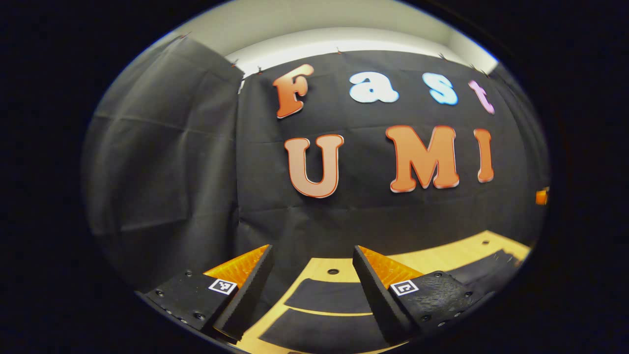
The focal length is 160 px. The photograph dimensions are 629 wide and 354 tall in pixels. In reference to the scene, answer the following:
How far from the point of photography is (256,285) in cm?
7.7

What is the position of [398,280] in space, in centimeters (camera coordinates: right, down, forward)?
(5.3, 7.1, 6.9)

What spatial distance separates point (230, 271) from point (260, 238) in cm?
69.1

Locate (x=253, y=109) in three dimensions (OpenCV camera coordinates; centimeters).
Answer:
(-27.7, -37.1, 62.8)

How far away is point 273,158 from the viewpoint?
0.643m

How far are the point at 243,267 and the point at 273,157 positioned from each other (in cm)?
59.3

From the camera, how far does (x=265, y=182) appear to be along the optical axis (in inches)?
25.75

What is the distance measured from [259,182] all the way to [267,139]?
0.212m

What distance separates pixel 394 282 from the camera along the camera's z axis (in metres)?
0.067

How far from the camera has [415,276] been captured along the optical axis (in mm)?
68

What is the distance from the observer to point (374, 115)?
20.10 inches

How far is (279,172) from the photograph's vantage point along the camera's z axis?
0.648 m

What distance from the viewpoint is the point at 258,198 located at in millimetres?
662

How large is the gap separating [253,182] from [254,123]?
11.98 inches

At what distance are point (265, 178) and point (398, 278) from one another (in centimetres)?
64.3

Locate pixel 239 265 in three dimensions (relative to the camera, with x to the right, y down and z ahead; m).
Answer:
(-0.055, 0.072, 0.091)

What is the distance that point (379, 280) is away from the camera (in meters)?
0.073
